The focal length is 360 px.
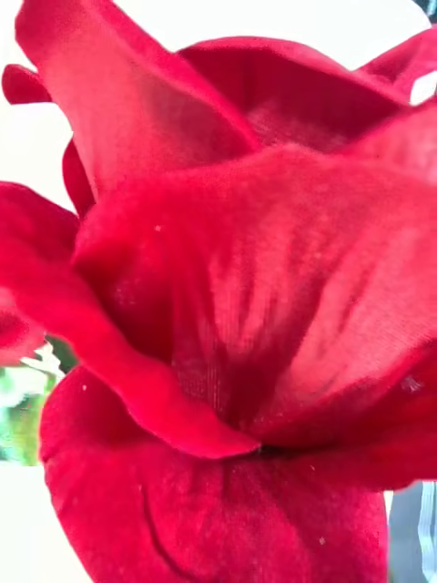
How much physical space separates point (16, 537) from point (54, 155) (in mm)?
240

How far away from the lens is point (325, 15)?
0.283m

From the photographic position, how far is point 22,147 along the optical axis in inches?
8.05

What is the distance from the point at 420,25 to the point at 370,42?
2.65 inches

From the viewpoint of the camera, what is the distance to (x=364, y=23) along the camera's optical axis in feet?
0.991

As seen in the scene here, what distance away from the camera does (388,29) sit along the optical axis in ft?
1.033

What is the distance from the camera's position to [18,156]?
0.669 ft

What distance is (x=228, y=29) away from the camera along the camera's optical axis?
0.249m

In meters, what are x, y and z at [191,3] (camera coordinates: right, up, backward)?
(-0.015, 0.192, -0.235)

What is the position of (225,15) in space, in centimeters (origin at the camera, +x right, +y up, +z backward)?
(0.8, 19.4, -24.7)

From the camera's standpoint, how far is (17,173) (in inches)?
7.97

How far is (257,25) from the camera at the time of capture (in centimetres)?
25.8

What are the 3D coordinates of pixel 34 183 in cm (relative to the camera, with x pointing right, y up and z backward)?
(-10.4, 6.4, -20.7)

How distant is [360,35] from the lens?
0.302 m
